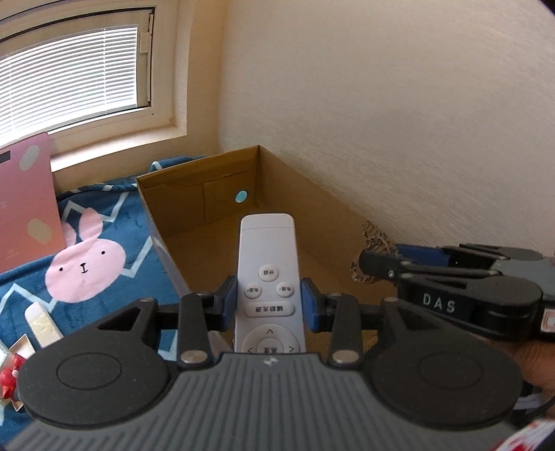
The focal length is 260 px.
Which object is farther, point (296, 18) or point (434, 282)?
point (296, 18)

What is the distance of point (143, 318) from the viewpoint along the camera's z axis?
77mm

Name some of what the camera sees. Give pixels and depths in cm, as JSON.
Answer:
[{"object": "blue blanket", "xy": [114, 278], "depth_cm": 33.6}, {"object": "pink rabbit", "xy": [83, 267], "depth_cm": 33.7}, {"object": "open cardboard box", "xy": [194, 194], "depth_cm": 39.7}, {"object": "white remote control", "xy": [268, 274], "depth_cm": 14.9}, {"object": "cream wall", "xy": [399, 121], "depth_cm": 27.4}]

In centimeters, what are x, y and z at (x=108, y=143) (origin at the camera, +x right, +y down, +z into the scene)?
(-36.7, -17.3, 48.7)

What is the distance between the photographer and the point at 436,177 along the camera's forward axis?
26.1cm

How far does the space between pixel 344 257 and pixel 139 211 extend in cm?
38.3

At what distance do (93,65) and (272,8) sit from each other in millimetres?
402

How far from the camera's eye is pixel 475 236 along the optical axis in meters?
0.238

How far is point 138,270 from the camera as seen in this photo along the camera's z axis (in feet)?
1.173

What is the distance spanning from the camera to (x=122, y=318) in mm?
78

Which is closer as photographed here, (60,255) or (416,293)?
(416,293)

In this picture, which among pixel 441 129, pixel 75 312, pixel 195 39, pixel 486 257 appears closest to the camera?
pixel 486 257

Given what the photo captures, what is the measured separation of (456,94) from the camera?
0.204 metres

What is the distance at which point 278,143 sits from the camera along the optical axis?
45.2 cm

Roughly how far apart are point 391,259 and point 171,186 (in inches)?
12.20

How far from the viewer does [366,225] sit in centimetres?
30.3

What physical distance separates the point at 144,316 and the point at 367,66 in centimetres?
34.7

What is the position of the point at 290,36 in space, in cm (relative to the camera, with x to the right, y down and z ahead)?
(3.3, -29.4, 34.1)
